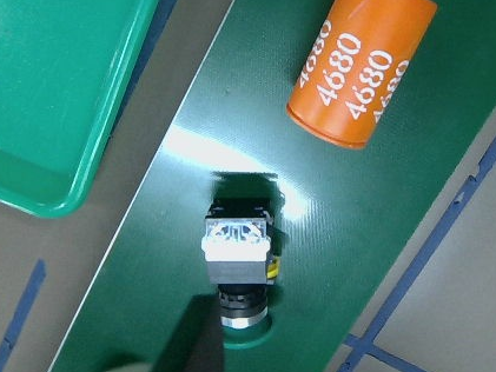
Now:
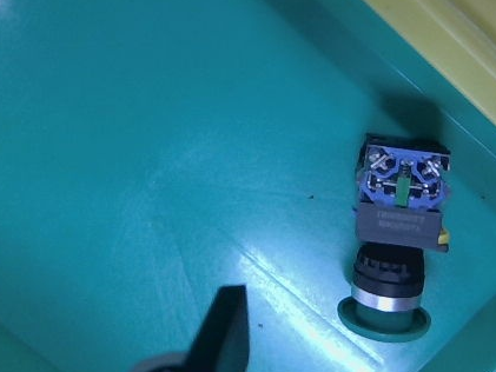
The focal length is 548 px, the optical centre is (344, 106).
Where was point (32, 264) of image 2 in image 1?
out of view
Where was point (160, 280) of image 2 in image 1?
out of view
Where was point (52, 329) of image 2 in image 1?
out of view
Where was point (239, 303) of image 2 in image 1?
on the gripper
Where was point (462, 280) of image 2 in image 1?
out of view
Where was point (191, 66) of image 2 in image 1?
out of view
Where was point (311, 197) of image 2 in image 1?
out of view
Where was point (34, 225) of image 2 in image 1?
out of view
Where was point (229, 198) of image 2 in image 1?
out of view
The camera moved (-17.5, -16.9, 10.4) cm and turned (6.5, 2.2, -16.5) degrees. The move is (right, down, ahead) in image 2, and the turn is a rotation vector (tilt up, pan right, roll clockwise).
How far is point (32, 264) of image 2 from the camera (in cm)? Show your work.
Same point in image 1: out of view, so can't triangulate
Depth ≈ 24.5 cm
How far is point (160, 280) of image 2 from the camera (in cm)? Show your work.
Same point in image 1: out of view, so can't triangulate
Depth ≈ 24.4 cm
